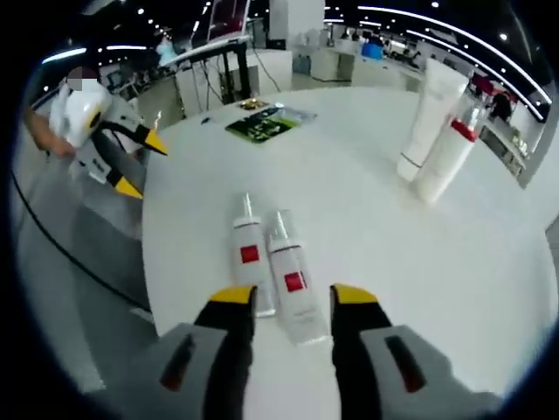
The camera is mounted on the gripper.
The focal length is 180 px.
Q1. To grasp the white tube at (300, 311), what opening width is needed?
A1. 27 mm.

